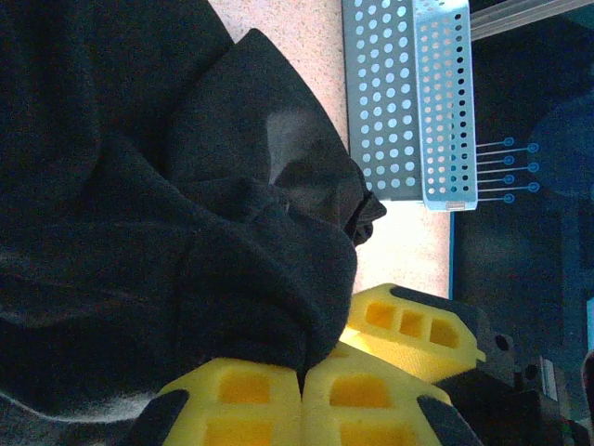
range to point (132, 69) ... 18.8 cm
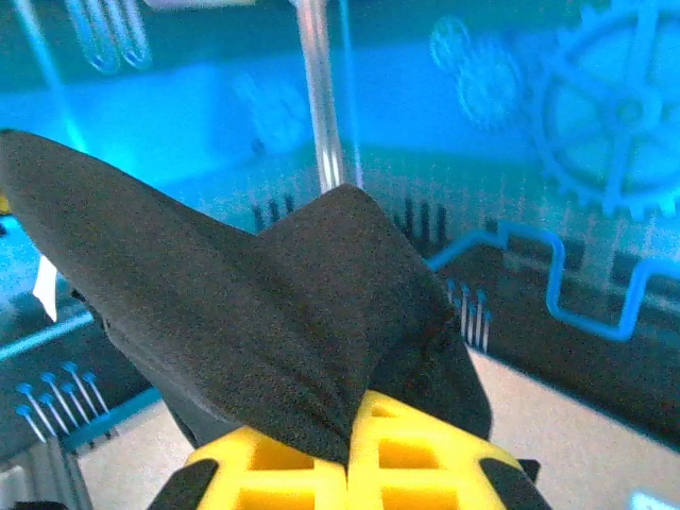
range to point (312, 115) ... 95.3 cm
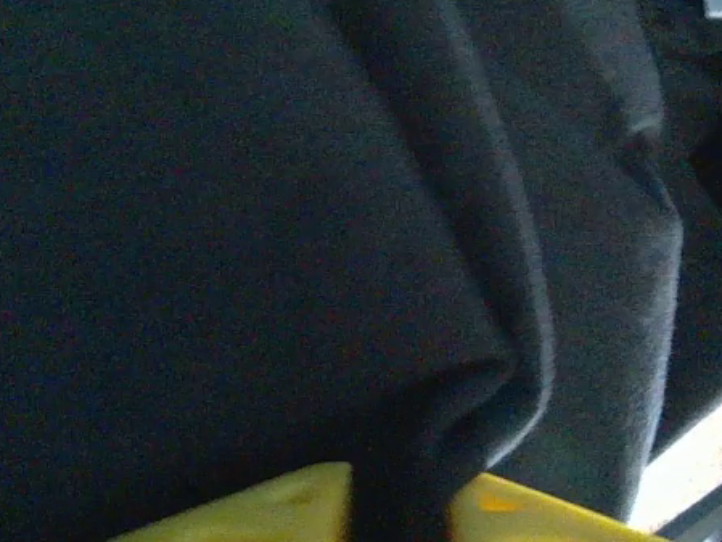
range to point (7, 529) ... 8.5 cm
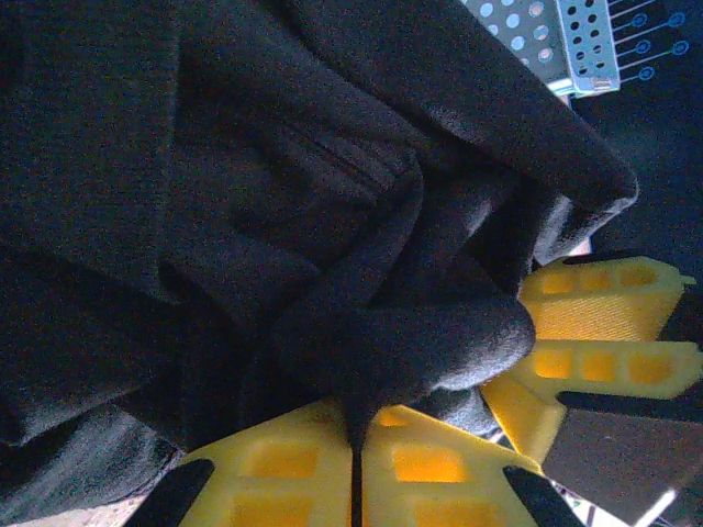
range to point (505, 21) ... 29.1 cm
